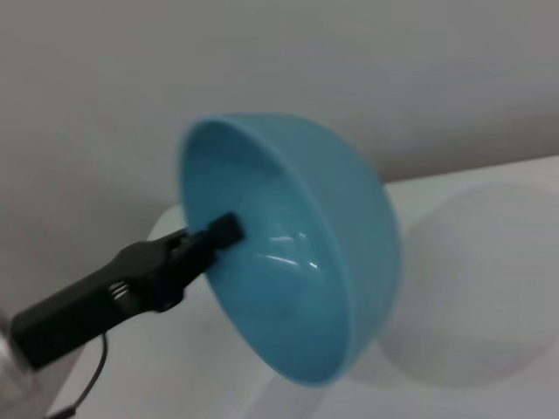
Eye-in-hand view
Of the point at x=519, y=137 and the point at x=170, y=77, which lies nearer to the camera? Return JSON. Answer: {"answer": "point at x=519, y=137"}
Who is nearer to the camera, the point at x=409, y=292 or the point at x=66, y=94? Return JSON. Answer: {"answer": "point at x=409, y=292"}
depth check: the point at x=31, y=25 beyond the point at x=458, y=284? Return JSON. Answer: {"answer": true}
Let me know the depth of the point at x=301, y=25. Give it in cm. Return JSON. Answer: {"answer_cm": 39}
